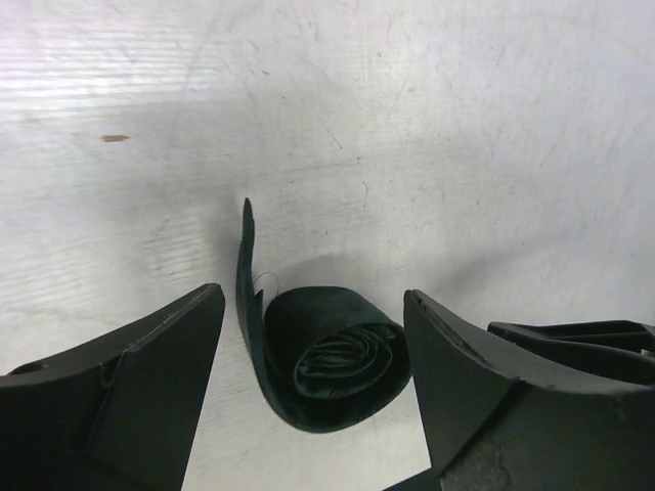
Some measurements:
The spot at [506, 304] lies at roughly 37.5 cm from the camera.
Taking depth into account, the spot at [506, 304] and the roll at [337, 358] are 19.8 cm apart.
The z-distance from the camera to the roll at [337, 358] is 26.3 cm.
